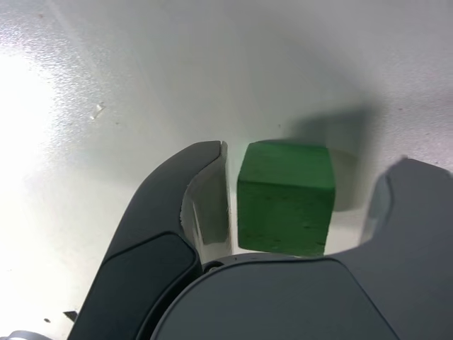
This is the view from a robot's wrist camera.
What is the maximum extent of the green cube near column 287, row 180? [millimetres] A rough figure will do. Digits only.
52
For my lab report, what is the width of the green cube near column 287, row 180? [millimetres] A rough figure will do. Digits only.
37
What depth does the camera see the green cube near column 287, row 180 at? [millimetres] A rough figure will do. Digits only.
109
